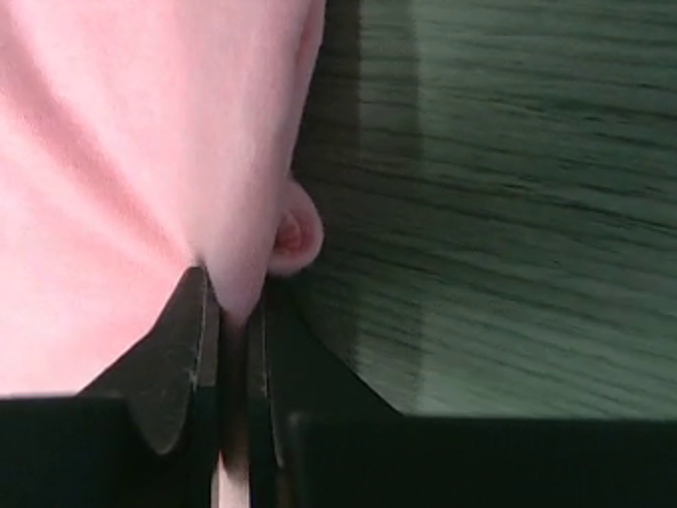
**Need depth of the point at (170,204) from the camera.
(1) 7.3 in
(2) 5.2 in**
2

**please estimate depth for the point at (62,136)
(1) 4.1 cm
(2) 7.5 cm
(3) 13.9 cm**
3

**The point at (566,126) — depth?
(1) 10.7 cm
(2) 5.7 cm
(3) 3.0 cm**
1

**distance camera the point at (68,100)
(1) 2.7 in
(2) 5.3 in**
2

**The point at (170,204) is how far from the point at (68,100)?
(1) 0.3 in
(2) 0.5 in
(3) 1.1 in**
3

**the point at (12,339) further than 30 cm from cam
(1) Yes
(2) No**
2

